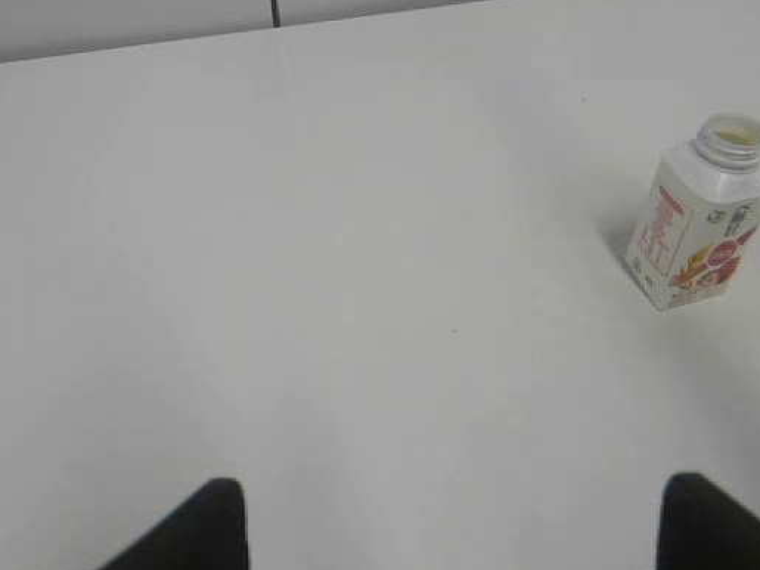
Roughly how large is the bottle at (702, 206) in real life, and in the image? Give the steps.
True span ≈ 12.9 cm
Opposite edges: (654, 304), (747, 117)
Apparent span = √((747 − 654)² + (304 − 117)²) = 209 px
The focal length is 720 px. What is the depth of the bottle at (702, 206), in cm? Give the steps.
Depth = focal length × true span / apparent span = 720 × 12.9 / 209 = 44.4 cm
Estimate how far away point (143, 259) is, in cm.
49.1
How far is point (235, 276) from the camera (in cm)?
48.6
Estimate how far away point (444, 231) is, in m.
0.523
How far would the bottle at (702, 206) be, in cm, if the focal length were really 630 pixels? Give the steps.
Depth = focal length × true span / apparent span = 630 × 12.9 / 209 = 38.9 cm
